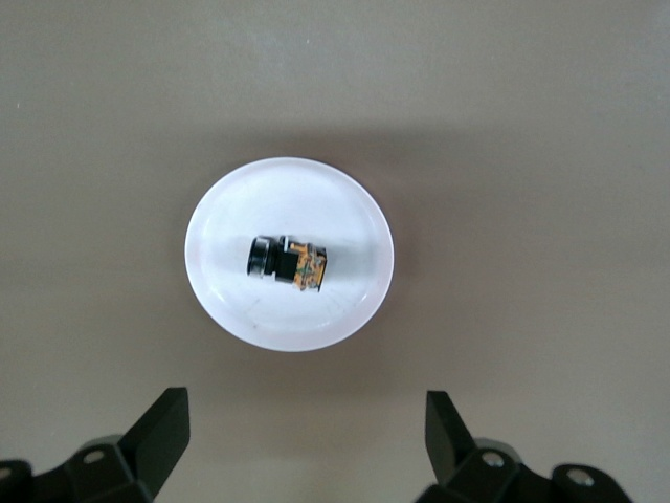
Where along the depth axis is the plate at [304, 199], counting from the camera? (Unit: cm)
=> ~35.6 cm.
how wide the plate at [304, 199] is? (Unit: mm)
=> ~183 mm.
